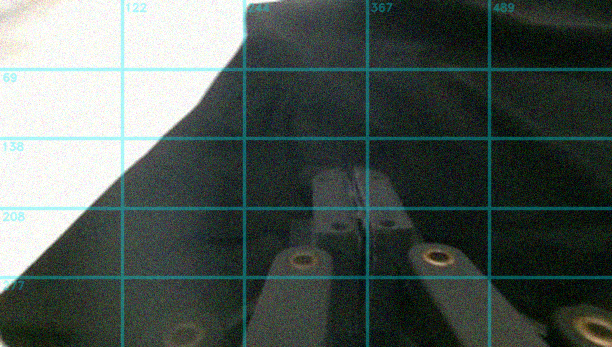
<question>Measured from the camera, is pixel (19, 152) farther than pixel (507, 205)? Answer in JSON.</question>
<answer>{"estimate": true}</answer>
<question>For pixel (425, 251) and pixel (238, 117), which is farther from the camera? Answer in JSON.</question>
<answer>{"estimate": "pixel (238, 117)"}</answer>
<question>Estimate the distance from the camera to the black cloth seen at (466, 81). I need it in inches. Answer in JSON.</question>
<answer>{"estimate_in": 7.3}</answer>
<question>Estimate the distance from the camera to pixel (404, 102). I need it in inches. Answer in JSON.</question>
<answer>{"estimate_in": 7.3}</answer>
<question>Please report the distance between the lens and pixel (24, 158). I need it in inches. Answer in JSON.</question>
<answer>{"estimate_in": 8.0}</answer>
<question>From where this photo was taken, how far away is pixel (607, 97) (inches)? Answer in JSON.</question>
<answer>{"estimate_in": 6.8}</answer>
